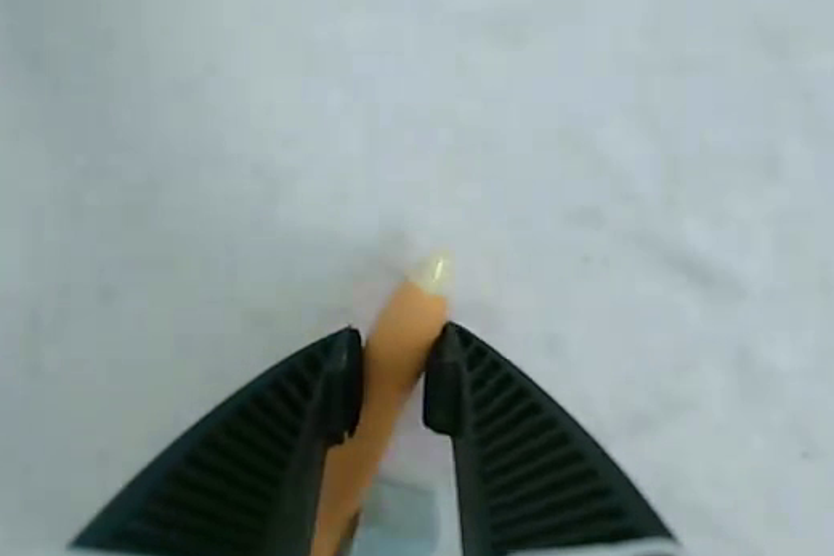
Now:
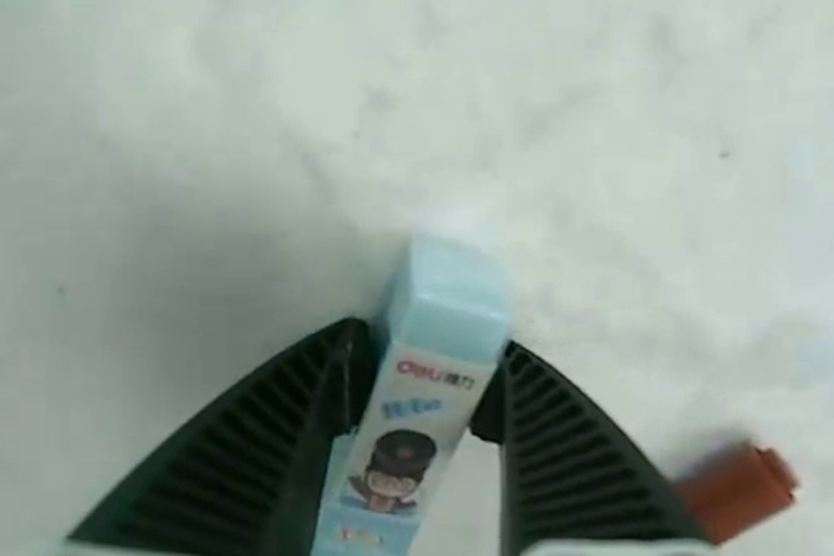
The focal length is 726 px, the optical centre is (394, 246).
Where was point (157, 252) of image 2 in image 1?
hidden
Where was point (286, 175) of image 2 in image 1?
hidden
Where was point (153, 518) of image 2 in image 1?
on the gripper
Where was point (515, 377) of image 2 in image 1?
on the gripper
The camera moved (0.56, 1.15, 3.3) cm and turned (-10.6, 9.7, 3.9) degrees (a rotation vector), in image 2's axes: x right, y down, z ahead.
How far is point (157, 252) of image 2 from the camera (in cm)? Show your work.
Match in image 1: hidden, so can't triangulate
Depth ≈ 13.9 cm
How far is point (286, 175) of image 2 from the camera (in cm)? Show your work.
Match in image 1: hidden, so can't triangulate
Depth ≈ 13.1 cm
